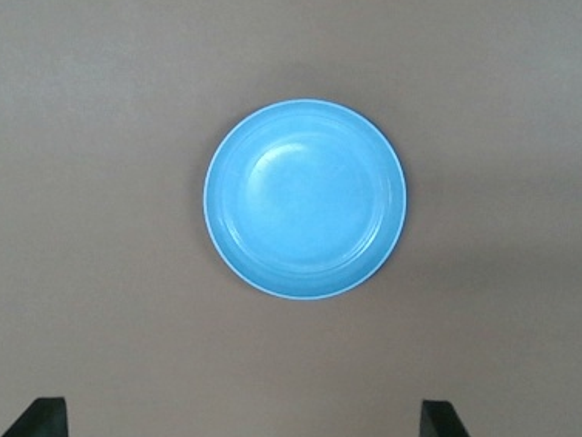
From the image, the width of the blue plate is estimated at 19.9 centimeters.
